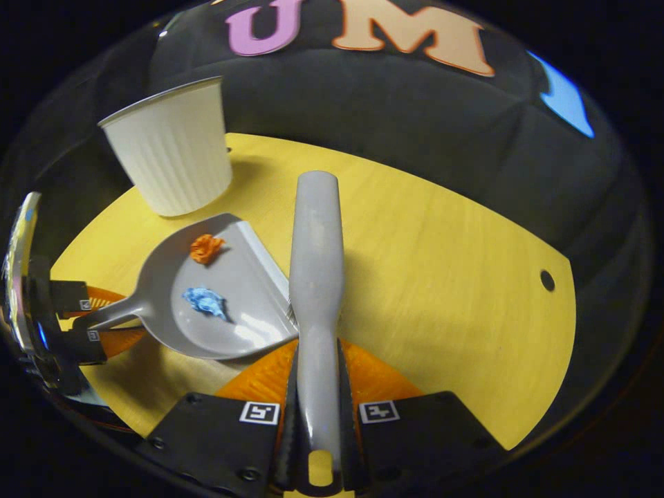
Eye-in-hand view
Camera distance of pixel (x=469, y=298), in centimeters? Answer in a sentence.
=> The camera is separated from pixel (x=469, y=298) by 22.7 cm.
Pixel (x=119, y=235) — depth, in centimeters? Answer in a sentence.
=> Measured from the camera, pixel (x=119, y=235) is 26.1 cm away.
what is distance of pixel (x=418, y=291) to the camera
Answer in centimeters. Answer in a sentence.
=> The distance from the camera to pixel (x=418, y=291) is 22.9 cm.
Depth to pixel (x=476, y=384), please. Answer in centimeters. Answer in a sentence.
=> Pixel (x=476, y=384) is at a depth of 15.7 cm.
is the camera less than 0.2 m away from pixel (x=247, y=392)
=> Yes.
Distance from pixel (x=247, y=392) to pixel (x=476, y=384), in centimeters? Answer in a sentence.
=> A straight line from pixel (x=476, y=384) to pixel (x=247, y=392) would be 22.1 cm long.
